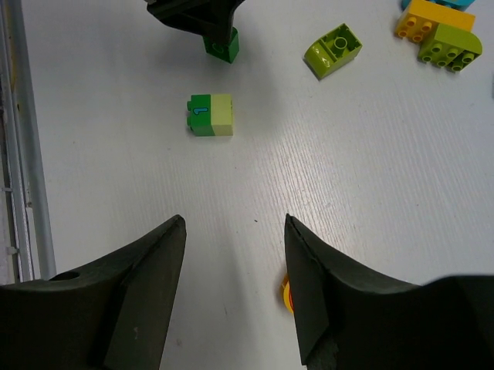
Q1. A horizontal line sweeps up the photo from the bottom edge. Which of the green-and-lime brick at (210, 119) or the small dark green lego at (225, 53) does it touch first?
A1. the green-and-lime brick

Q2. Imagine a barrier running down the left edge of the frame. Which would be nearer to it sideways, the green-and-lime lego at (338, 46) or the small dark green lego at (225, 53)?
A2. the small dark green lego

Q3. Would you need to add to the green-and-lime lego at (338, 46)'s x-coordinate to reach the centre's x?
A3. no

Q4. In a Cartesian frame with y pointing up over the image, would subtracting the y of the green-and-lime lego at (338, 46) from the y of the green-and-lime brick at (210, 119) give a positive or negative number?
A4. negative

